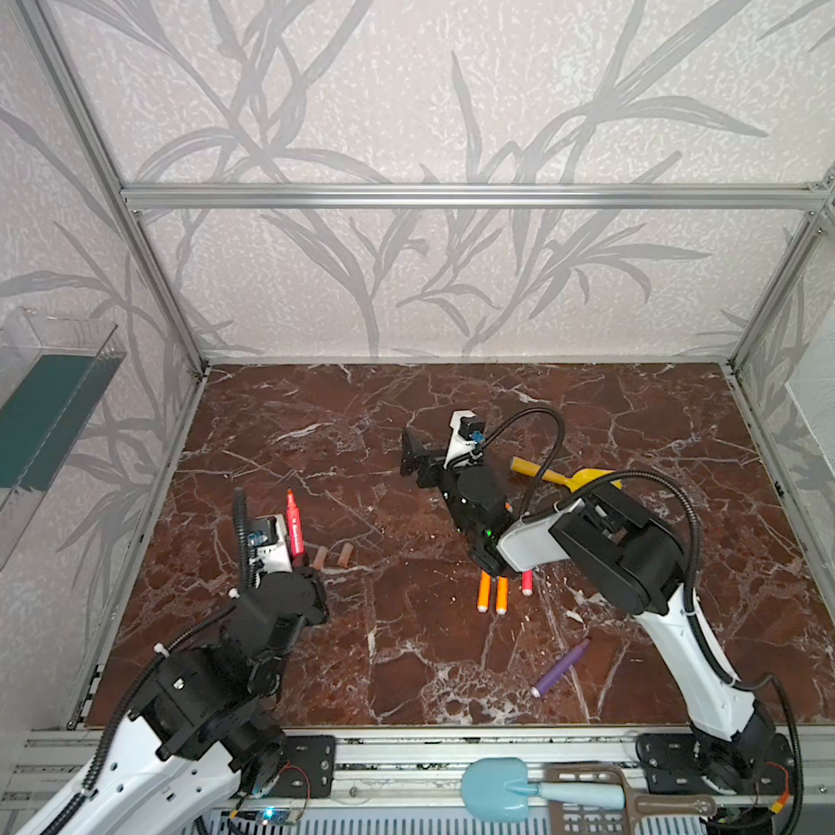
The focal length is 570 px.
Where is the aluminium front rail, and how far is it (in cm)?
(363, 763), 76.2 cm
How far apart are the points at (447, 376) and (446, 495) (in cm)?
39.6
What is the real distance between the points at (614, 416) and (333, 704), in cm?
73.0
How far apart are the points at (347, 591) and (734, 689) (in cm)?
55.3
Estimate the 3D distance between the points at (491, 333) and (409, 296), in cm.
20.0
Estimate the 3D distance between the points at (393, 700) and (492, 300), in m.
0.752
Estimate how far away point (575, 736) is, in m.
0.786
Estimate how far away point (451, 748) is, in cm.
77.8
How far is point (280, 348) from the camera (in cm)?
126.3
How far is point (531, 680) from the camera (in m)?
0.828
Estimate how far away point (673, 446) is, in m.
1.099
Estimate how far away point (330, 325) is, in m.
1.211
